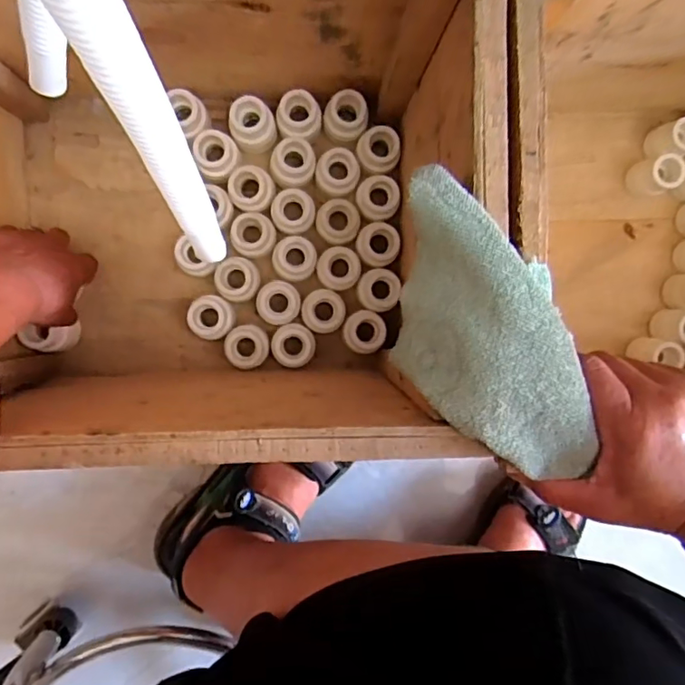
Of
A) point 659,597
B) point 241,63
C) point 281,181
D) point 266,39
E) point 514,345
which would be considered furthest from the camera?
point 281,181

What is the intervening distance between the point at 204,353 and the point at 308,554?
29.4 centimetres

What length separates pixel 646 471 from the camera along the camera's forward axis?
0.972 ft

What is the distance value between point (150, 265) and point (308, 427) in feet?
1.06

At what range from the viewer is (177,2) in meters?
0.37

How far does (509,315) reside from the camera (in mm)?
294

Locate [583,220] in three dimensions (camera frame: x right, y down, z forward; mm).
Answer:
(260, -132, 590)

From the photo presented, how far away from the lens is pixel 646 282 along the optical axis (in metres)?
0.60

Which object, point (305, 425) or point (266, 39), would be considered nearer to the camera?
point (305, 425)

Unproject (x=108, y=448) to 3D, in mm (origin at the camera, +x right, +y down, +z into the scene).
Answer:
(-131, 60, 305)

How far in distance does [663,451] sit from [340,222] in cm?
35.8

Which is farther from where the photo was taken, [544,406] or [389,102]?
[389,102]

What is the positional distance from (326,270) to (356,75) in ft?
0.59

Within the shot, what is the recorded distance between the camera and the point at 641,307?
0.61 metres

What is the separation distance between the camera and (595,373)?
310 millimetres

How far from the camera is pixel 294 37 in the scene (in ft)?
1.40

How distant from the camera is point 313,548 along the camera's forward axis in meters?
0.32

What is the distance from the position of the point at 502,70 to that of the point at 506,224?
8.6 cm

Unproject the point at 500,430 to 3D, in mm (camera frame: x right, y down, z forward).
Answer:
(87, 49, 301)

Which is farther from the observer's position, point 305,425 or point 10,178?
point 10,178

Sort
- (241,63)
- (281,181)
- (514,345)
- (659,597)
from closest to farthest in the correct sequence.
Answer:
(659,597)
(514,345)
(241,63)
(281,181)

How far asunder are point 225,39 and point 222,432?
31.2 cm

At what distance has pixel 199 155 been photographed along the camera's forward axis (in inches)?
20.17
